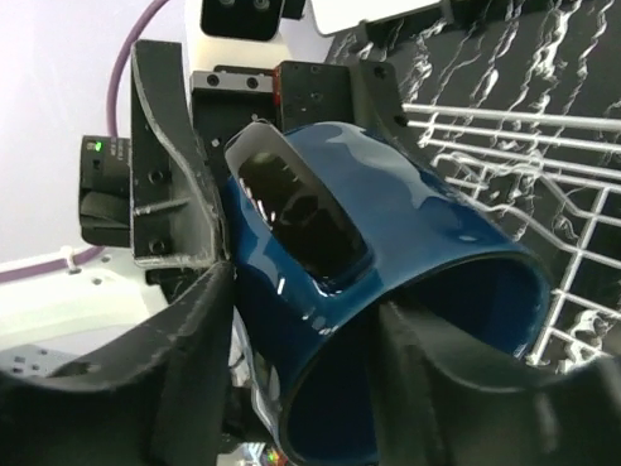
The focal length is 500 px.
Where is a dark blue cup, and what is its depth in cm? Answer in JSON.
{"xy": [338, 222], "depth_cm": 10.6}
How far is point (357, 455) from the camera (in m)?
0.15
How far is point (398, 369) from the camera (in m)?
0.08
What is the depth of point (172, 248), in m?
0.21
